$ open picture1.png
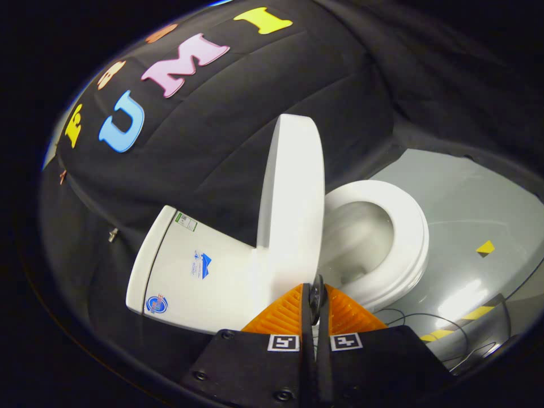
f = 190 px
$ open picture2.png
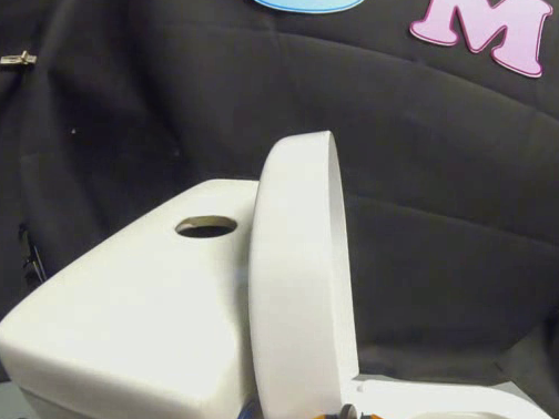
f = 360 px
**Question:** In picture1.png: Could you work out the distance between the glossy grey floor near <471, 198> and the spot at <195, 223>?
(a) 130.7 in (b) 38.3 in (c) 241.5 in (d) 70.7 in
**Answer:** (b) 38.3 in

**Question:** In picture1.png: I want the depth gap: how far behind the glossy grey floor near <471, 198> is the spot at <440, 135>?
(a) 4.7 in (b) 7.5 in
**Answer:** (b) 7.5 in

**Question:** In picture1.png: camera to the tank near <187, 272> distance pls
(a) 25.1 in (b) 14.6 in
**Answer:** (b) 14.6 in

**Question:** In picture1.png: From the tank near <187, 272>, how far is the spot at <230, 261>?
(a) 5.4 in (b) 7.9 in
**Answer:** (a) 5.4 in

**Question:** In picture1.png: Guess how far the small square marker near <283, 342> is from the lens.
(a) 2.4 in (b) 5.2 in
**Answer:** (a) 2.4 in

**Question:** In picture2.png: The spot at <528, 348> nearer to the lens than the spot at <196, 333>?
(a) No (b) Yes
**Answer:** (a) No

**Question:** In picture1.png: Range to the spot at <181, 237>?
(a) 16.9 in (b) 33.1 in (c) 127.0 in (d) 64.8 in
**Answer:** (a) 16.9 in

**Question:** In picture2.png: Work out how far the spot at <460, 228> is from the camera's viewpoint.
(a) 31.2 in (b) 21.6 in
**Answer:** (a) 31.2 in

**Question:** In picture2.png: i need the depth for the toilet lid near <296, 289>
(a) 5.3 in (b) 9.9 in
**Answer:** (a) 5.3 in

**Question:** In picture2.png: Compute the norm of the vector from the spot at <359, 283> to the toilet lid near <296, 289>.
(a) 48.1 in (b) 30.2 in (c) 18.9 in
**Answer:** (b) 30.2 in

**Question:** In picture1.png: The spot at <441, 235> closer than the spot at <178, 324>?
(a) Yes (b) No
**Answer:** (b) No

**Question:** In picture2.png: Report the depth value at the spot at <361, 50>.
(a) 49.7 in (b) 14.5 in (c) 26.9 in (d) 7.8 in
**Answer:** (c) 26.9 in

